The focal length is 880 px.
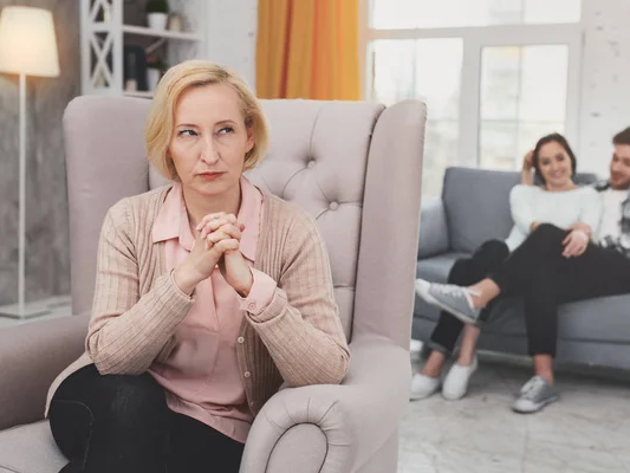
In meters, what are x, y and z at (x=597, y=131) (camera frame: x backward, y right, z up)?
(-4.16, 1.34, 0.50)

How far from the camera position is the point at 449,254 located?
11.9 ft

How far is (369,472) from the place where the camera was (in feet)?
4.50

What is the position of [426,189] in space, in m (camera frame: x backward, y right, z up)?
(-4.70, 0.60, 0.25)

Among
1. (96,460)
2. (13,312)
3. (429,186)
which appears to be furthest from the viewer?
(429,186)

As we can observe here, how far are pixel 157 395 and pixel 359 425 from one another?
30 centimetres

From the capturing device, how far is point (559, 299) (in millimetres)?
3016

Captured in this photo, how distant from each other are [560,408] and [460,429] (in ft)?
1.40

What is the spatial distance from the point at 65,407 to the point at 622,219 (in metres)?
2.34

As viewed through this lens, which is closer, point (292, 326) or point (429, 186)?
point (292, 326)

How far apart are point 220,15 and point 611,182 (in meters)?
2.50

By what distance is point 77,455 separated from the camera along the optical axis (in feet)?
4.29

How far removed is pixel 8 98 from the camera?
13.3 feet

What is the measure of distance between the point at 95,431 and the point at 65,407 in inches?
4.2

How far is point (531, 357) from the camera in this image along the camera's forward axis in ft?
10.8

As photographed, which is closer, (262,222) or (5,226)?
(262,222)

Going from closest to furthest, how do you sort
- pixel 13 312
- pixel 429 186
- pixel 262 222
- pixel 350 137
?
pixel 262 222, pixel 350 137, pixel 13 312, pixel 429 186

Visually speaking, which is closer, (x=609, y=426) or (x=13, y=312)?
(x=609, y=426)

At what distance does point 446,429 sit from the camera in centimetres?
264

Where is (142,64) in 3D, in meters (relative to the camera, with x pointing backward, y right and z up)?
(-4.37, -0.86, 0.86)

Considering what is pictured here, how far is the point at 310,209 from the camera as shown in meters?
1.75

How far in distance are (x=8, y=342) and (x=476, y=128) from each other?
10.9 feet

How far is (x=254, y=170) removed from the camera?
5.99ft
